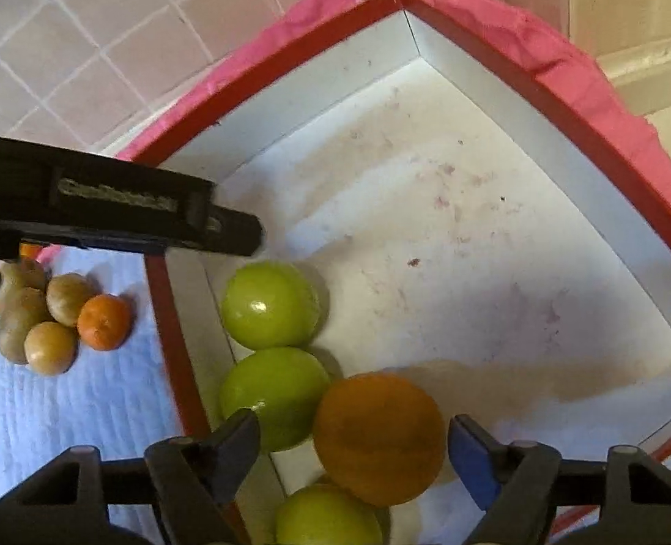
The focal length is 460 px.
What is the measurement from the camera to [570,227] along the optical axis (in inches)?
8.48

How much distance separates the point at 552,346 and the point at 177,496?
0.182m

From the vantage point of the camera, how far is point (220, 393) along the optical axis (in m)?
0.206

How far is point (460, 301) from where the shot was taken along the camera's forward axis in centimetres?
22.4

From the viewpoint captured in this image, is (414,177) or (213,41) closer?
(414,177)

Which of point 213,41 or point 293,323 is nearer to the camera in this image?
point 293,323

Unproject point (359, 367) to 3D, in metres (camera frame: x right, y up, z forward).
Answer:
(0.012, -0.048, 0.228)

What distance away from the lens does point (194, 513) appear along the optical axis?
0.063m

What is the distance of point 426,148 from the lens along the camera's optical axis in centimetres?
27.4

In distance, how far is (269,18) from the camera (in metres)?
0.351

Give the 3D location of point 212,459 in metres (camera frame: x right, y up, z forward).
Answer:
(-0.029, -0.042, 0.095)

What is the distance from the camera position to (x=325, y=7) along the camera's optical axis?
34.3 centimetres

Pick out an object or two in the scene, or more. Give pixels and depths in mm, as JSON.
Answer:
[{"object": "red-rimmed white box", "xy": [653, 219], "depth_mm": 150}, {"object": "small orange", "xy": [103, 322], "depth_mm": 283}]

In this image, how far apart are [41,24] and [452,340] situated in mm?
385

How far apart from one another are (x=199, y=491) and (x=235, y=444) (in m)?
0.037

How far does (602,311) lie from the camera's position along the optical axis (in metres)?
0.191

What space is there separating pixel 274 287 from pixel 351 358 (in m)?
0.054

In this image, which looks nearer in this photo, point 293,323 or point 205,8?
point 293,323
